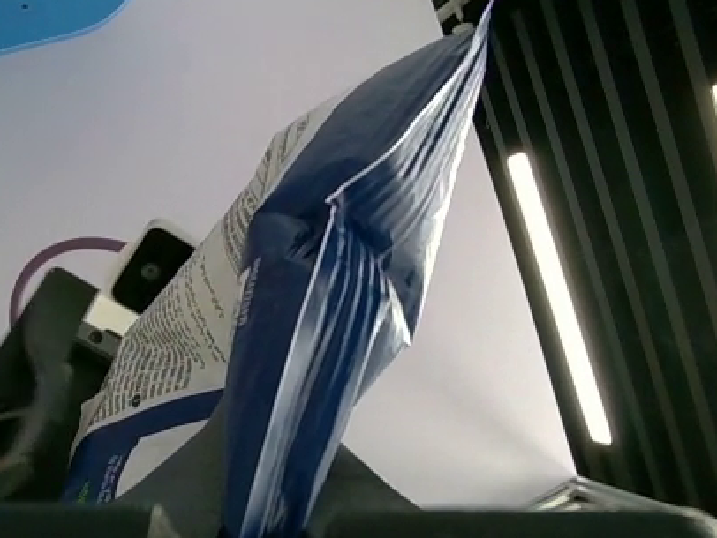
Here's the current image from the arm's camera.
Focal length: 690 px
Q: How much more depth does the point at (656, 464) have than the point at (242, 519)?
A: by 2.040 m
Q: Pick the nearer of the point at (684, 263) and the point at (385, 418).
A: Going with the point at (385, 418).
Q: From where this photo was taken, how far away is the point at (671, 392)?
A: Somewhere near 2.009 m.
Q: depth of the point at (230, 78)
A: 0.876 m or so.
Q: How far into the scene is the point at (361, 164), counting from the camera?
A: Its depth is about 0.100 m.
